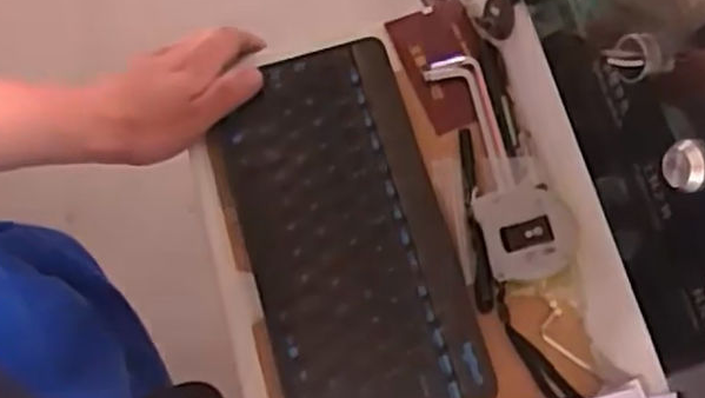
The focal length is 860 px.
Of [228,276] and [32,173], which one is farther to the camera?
[32,173]

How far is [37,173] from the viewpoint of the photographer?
1.484m

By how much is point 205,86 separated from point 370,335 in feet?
0.690

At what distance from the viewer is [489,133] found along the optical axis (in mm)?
635

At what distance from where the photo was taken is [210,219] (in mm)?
633

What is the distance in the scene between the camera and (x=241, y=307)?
0.614 metres

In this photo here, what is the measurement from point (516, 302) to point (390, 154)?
139mm

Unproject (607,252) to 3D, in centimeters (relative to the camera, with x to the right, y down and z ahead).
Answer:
(18.2, 3.8, 59.8)

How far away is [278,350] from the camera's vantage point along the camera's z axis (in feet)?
1.917

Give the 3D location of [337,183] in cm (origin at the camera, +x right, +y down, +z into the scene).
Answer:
(-1.1, -1.1, 61.7)

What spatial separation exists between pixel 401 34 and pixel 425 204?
15.5cm

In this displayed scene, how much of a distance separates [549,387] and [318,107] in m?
0.261

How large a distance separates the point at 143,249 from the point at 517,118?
0.990 meters

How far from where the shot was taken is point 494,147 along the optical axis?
63.1 centimetres

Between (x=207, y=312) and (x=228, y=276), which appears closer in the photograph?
(x=228, y=276)

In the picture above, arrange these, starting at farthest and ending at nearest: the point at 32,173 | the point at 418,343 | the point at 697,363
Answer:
the point at 32,173 > the point at 697,363 > the point at 418,343

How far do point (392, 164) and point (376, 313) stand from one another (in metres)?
0.110

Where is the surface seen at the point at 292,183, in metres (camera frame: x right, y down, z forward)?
(-0.042, -0.011, 0.621)

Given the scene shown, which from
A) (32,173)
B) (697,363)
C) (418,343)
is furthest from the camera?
(32,173)

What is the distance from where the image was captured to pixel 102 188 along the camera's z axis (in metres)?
1.489

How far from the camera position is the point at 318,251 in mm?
600

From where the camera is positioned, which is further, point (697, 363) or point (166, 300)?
point (166, 300)

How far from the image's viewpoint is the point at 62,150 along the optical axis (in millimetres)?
603
